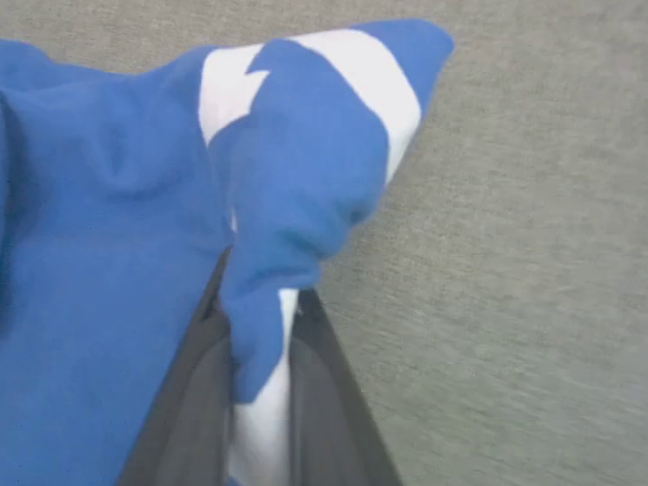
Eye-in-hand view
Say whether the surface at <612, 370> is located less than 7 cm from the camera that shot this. no
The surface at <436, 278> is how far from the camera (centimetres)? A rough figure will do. 16 cm
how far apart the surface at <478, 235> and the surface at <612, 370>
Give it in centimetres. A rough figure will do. 6 cm
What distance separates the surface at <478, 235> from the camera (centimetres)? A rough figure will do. 16 cm
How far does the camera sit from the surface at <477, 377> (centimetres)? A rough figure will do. 16 cm
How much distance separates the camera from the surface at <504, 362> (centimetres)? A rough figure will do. 15 cm
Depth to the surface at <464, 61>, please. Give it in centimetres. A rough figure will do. 17 cm
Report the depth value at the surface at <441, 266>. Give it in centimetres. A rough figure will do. 16 cm
